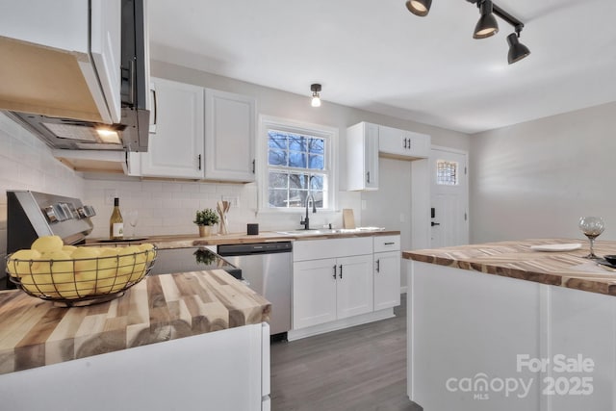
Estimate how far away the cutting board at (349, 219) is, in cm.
355.9
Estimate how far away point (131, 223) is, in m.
2.219
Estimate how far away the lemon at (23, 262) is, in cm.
58.5
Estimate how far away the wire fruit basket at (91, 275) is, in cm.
60.2
